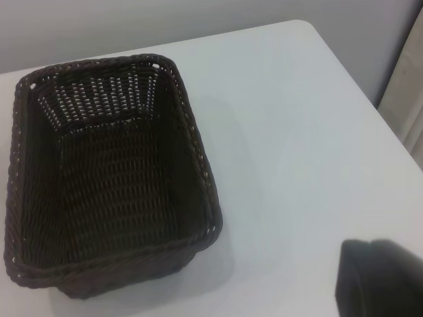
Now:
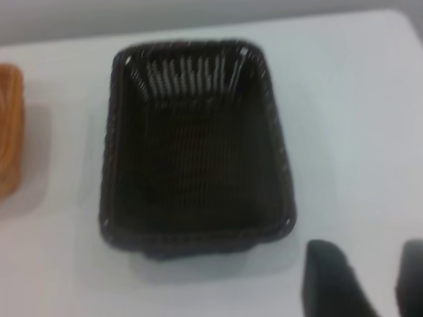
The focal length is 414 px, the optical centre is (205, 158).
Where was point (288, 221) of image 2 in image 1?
[214, 228]
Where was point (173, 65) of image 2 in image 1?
[83, 87]
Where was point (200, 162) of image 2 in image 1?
[123, 184]
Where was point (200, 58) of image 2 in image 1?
[112, 76]
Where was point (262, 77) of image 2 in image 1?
[176, 89]
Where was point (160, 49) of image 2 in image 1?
[67, 71]
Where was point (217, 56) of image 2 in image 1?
[130, 73]
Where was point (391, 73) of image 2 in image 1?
[303, 77]
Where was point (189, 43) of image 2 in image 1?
[97, 61]
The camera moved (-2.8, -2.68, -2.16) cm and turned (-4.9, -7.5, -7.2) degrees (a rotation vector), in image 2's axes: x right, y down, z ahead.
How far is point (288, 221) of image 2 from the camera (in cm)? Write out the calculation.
Match in image 1: (214, 228)
Lens distortion: small
Corrected for the turn = (214, 228) rotated by (4.9, 7.5, 7.2) degrees = (262, 197)
Disparity in x = 262 − 288 = -26 px
Pixels from centre = 262 − 205 = 57 px
Depth = (focal length × move right − pixels from centre × move ahead) / disparity = (414 × (-2.8) − 57 × (-2.16)) / (-26) = (-1159.2 − (-123.12)) / (-26) = -1036.08 / (-26) = 39.8 cm
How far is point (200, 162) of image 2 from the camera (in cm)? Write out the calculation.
Match in image 1: (123, 184)
Lens distortion: small
Corrected for the turn = (123, 184) rotated by (4.9, 7.5, 7.2) degrees = (178, 142)
Disparity in x = 178 − 200 = -22 px
Pixels from centre = 178 − 205 = -27 px
Depth = (focal length × move right − pixels from centre × move ahead) / disparity = (414 × (-2.8) − (-27) × (-2.16)) / (-22) = (-1159.2 − 58.32) / (-22) = -1217.52 / (-22) = 55.3 cm
